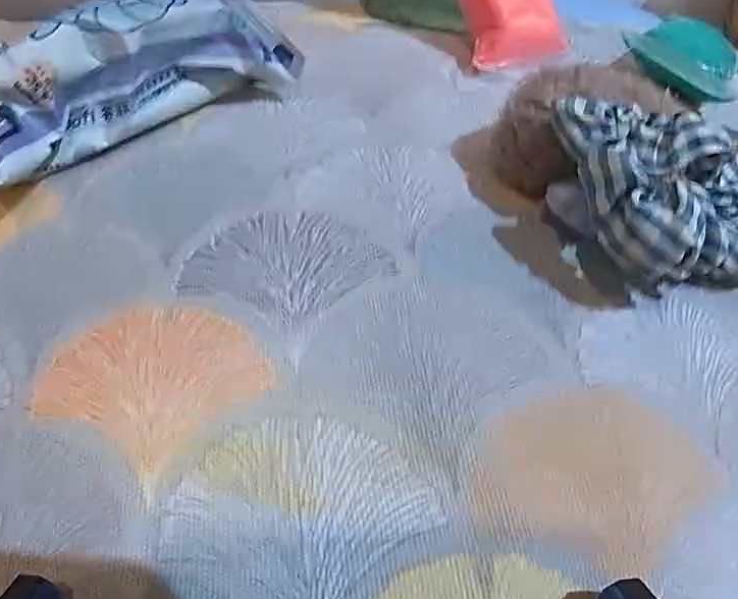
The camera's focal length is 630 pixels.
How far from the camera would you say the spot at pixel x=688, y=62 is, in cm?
The spot at pixel x=688, y=62 sits about 23.1 centimetres away.
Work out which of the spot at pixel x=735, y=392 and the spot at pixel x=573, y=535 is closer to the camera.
Going with the spot at pixel x=573, y=535.
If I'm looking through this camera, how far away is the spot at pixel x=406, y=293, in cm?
About 15.6 centimetres from the camera.
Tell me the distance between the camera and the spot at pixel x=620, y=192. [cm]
The spot at pixel x=620, y=192 sits about 14.6 centimetres away.
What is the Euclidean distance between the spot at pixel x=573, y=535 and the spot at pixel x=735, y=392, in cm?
I'd say 6.6 centimetres.
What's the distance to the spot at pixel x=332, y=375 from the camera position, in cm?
Somewhere near 13.8 centimetres.
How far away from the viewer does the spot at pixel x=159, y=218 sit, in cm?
The spot at pixel x=159, y=218 sits about 17.2 centimetres away.
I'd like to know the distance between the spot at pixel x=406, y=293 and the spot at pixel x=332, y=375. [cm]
Roughly 3.1 centimetres.
